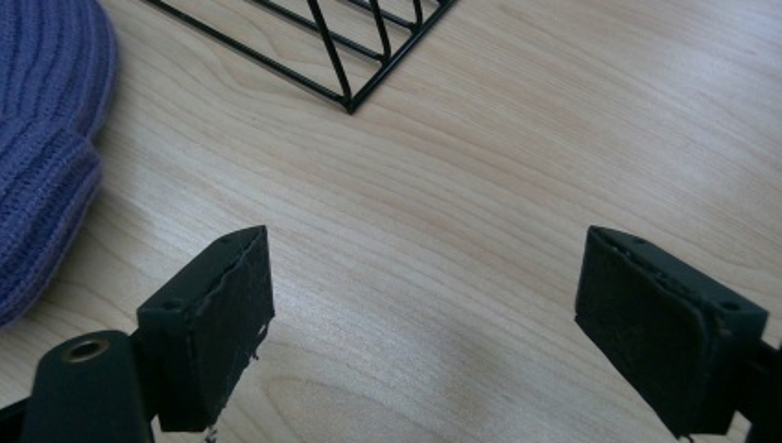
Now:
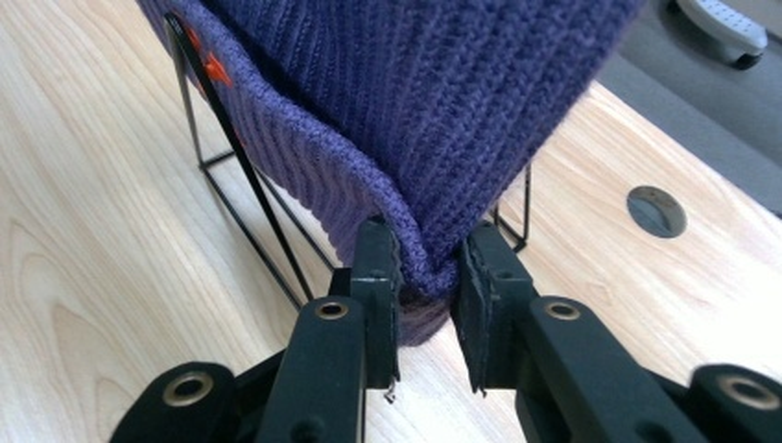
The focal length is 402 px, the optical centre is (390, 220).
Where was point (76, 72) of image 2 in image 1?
out of view
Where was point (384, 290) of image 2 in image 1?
on the gripper
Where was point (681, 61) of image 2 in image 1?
out of view
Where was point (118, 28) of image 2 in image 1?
out of view
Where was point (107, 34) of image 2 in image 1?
out of view
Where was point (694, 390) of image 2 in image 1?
on the gripper
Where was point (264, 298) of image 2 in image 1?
[199, 56]
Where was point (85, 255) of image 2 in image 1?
out of view
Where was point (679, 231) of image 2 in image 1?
out of view
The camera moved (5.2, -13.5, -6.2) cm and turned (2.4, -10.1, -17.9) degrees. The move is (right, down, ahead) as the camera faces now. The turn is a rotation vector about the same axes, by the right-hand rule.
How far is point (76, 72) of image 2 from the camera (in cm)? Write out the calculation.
Same point in image 1: out of view, so can't triangulate
Depth by eye: about 32.9 cm
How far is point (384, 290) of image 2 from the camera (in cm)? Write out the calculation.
Same point in image 1: it moves with the camera, so can't triangulate
Depth by eye: about 7.2 cm
